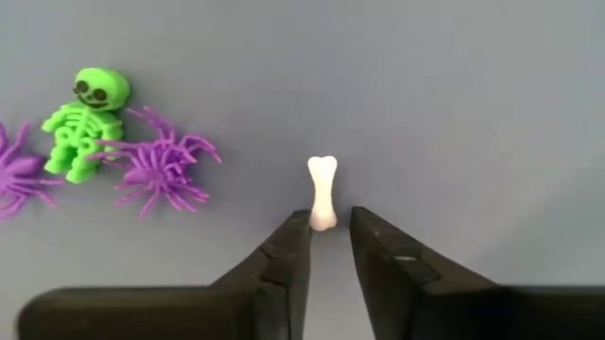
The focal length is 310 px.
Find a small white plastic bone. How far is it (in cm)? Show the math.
Position in the image: (322, 192)
Endpoints: (322, 157), (322, 230)
Size in pixels = 230 - 157 = 73 px
Physical size ≈ 2.5 cm
Distance from the camera = focal length · physical size / size in pixels = 310 · 2.5 / 73 = 10.6 cm
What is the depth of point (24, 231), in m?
0.102
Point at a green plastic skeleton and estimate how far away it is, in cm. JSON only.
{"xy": [83, 123], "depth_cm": 8.4}
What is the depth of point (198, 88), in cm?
9.3
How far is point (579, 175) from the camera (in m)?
0.106
